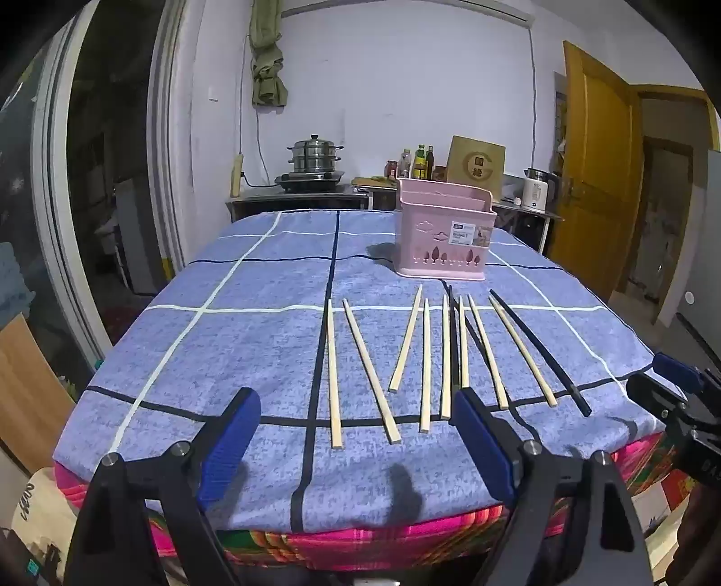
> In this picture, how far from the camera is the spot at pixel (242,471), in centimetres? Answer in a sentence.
From where the picture was taken, the spot at pixel (242,471) is about 14.9 centimetres away.
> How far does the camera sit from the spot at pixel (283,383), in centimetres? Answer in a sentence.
Measured from the camera, the spot at pixel (283,383) is 22.0 centimetres away.
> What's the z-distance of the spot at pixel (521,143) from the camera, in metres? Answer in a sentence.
From where the picture was taken, the spot at pixel (521,143) is about 1.358 metres away.
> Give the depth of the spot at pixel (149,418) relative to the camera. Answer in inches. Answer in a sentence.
The estimated depth of the spot at pixel (149,418) from the camera is 6.7 inches.
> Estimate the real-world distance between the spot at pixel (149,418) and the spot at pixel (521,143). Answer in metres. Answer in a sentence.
The distance separating the spot at pixel (149,418) and the spot at pixel (521,143) is roughly 2.149 metres.
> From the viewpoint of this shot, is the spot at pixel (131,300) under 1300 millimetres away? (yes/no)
No.
